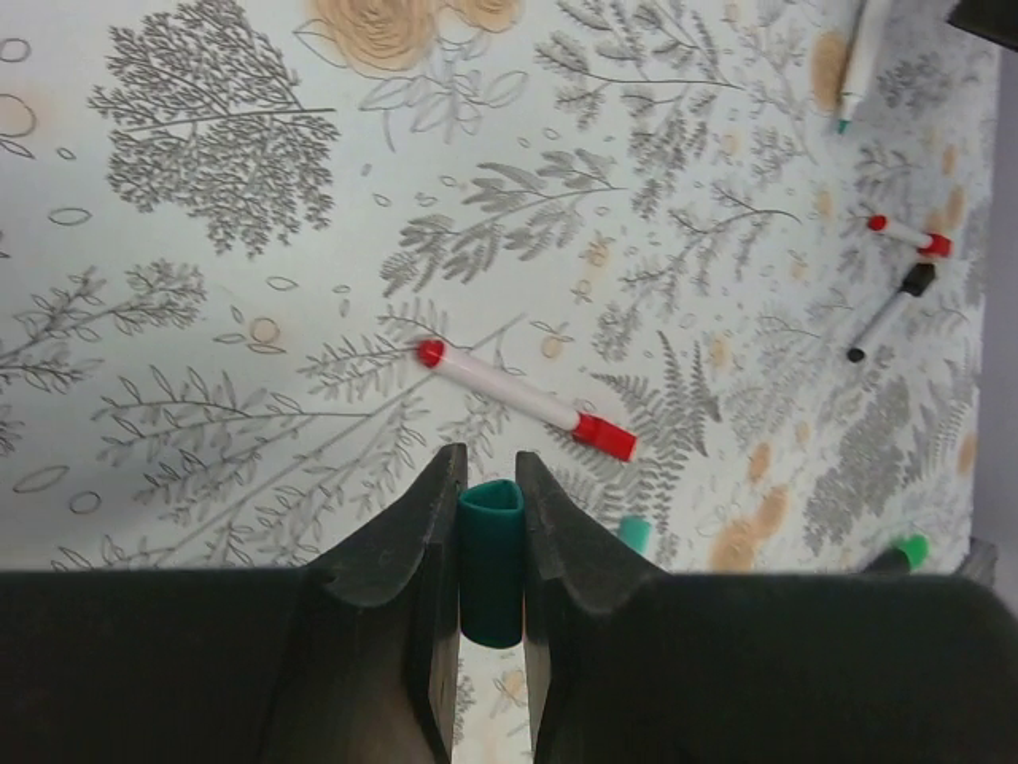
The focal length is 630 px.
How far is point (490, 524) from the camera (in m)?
0.112
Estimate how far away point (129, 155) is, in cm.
14.9
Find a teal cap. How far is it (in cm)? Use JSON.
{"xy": [490, 557], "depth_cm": 11.3}
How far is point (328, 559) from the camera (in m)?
0.082
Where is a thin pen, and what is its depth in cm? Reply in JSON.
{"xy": [509, 390], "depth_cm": 22.4}
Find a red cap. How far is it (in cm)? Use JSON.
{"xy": [605, 433], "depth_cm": 24.8}
